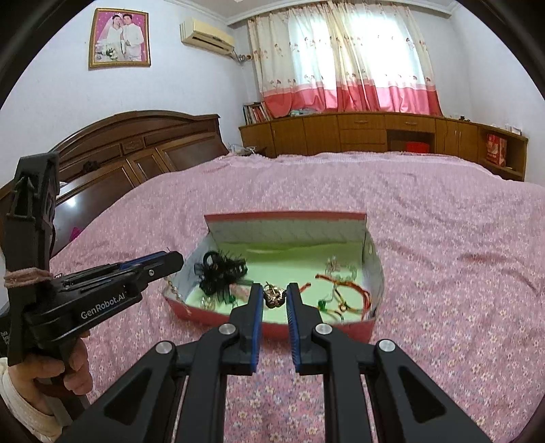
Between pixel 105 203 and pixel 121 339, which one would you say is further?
pixel 105 203

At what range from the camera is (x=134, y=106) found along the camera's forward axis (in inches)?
39.66

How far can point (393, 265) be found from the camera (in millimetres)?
279

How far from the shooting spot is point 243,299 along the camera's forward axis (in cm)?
28.6

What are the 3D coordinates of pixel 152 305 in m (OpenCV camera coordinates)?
(-0.203, 0.116, 0.299)

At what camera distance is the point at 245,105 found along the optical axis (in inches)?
90.21

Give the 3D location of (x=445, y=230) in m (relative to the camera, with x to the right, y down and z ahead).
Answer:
(0.331, -0.011, 0.298)

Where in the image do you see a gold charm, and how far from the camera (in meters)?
[274, 296], 0.116 meters

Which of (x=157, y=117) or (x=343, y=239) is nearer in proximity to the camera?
(x=343, y=239)

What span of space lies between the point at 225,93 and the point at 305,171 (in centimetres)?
198.5

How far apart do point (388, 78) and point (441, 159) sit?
1.632 meters

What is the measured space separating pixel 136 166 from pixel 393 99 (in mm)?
2590

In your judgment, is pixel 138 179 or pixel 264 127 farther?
pixel 264 127

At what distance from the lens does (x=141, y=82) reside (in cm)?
100.5

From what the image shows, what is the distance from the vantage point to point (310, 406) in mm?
148

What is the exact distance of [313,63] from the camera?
5.959ft

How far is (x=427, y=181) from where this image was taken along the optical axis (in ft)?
1.477

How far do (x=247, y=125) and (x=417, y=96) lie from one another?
6.957 ft
